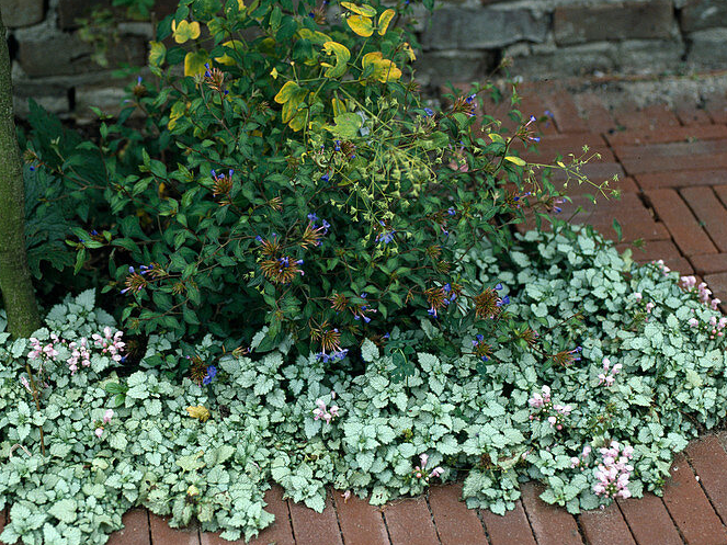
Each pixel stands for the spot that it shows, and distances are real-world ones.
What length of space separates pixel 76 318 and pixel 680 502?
66.3 inches

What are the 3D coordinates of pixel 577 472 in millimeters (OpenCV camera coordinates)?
(538, 503, 2547)

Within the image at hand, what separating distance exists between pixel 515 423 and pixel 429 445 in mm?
256

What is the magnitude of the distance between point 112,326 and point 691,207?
2.06 metres

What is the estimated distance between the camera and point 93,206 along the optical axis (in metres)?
3.01

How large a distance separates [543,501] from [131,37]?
2339mm

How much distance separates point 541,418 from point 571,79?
79.3 inches

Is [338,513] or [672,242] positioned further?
[672,242]

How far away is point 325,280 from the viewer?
8.51 ft

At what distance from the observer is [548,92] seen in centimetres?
414

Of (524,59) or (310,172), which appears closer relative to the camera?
(310,172)

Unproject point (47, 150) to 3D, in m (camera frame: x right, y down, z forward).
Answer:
(-1.00, -0.39, 3.05)

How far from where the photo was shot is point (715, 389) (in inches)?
108

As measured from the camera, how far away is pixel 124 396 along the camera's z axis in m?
2.59

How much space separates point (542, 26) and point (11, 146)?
94.0 inches

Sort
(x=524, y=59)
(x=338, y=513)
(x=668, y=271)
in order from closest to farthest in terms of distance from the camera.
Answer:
(x=338, y=513), (x=668, y=271), (x=524, y=59)

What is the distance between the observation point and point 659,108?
4.09 metres

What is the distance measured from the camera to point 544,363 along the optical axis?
2802 mm

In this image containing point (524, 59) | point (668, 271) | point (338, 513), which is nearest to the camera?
point (338, 513)

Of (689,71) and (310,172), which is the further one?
(689,71)

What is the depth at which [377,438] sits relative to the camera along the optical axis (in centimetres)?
252

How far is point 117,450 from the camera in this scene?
2492mm

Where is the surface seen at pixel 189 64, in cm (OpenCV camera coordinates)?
(-50, -60, 276)
